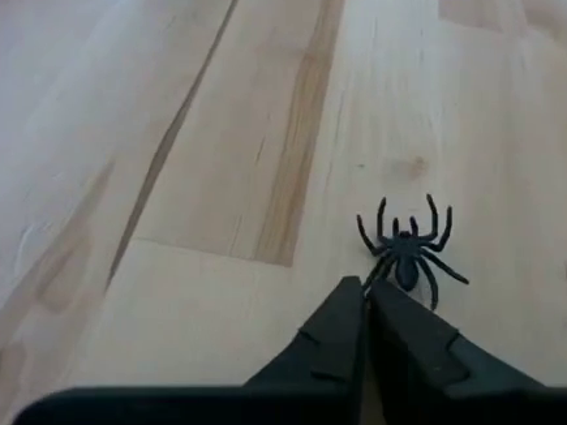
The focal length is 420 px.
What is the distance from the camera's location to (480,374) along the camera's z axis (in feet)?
0.187

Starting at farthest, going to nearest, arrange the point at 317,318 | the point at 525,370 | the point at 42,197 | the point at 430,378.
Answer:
the point at 42,197 > the point at 525,370 > the point at 317,318 > the point at 430,378

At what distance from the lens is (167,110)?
5.57 inches

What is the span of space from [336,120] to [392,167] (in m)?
0.026

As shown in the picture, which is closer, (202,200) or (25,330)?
(25,330)

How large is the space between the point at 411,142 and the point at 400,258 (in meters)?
0.047

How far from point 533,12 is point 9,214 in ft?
0.748

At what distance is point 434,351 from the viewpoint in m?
0.065

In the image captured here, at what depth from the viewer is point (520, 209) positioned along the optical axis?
0.128 metres

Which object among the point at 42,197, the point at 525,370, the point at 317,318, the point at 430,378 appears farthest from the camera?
the point at 42,197

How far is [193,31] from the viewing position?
16.4cm

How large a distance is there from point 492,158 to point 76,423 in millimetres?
141

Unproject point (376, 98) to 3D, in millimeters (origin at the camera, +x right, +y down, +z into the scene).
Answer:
(34, -41, 151)

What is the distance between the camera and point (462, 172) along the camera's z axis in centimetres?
13.5

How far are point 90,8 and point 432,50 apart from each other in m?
0.133

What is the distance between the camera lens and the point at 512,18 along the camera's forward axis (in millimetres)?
188

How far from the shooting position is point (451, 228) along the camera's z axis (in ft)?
0.401

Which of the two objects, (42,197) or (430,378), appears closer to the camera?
(430,378)

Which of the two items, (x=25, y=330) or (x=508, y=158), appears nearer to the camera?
(x=25, y=330)

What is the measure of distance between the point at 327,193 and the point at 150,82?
2.83 inches

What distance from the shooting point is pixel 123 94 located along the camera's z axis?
144 millimetres

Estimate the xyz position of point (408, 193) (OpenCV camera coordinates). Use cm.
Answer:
(3.9, -0.6, 12.9)

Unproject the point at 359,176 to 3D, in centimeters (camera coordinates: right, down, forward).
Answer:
(2.4, -1.1, 13.1)
